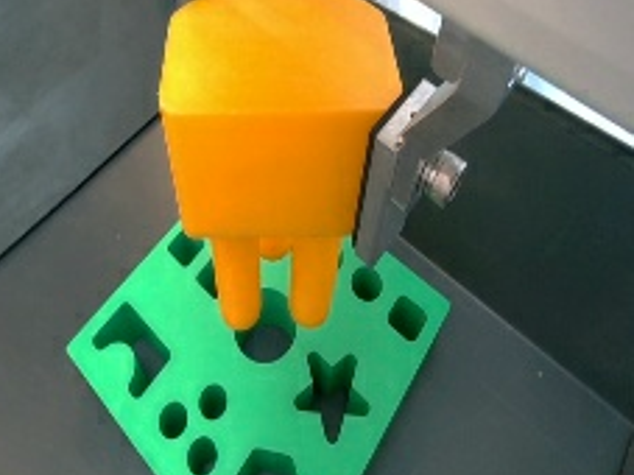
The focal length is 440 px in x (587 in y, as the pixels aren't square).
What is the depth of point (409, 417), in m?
0.370
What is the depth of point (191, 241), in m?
0.418
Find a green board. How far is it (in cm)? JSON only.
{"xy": [244, 414], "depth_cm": 32.7}
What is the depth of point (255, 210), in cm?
13.6
